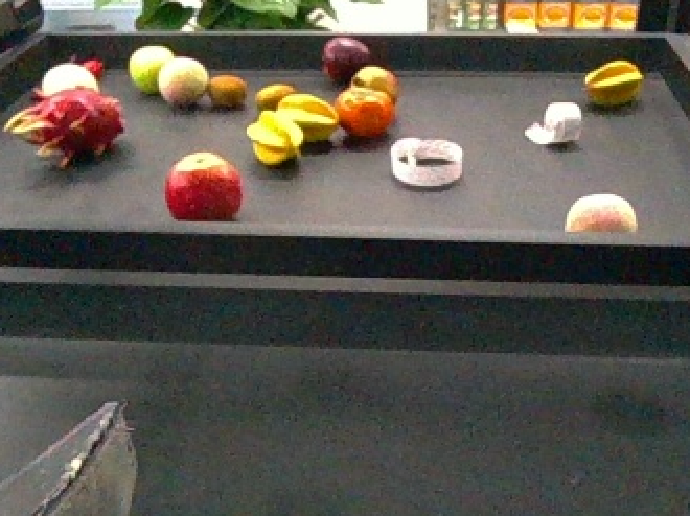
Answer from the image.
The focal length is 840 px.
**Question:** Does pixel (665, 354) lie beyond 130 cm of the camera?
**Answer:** no

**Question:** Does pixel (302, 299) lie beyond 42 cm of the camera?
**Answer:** yes

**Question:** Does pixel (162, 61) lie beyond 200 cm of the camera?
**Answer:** no

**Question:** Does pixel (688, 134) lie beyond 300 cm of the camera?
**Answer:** no

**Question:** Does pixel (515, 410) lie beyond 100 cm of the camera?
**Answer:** no

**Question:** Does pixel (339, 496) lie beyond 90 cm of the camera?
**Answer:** no

